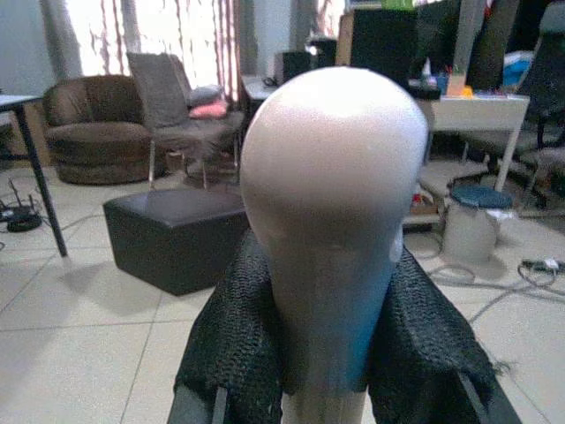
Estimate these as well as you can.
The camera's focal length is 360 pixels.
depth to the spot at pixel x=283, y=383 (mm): 73
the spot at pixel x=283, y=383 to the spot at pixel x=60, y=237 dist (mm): 1574
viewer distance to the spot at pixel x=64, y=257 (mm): 1406
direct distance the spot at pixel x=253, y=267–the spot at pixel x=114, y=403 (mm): 1005
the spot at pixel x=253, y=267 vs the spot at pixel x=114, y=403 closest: spot at pixel x=253, y=267
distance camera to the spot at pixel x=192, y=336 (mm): 68
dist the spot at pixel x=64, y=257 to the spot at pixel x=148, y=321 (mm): 564
